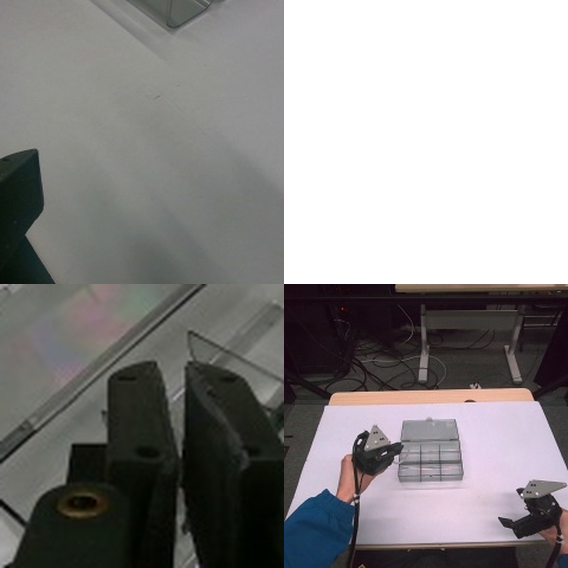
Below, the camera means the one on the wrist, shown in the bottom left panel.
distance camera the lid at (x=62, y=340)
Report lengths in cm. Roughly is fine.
32
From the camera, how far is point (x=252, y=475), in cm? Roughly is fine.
8
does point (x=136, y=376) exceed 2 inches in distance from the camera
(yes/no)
yes
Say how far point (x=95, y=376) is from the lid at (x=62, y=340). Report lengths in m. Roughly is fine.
0.08
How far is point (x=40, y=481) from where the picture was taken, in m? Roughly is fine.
0.27
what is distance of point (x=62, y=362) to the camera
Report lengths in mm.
312
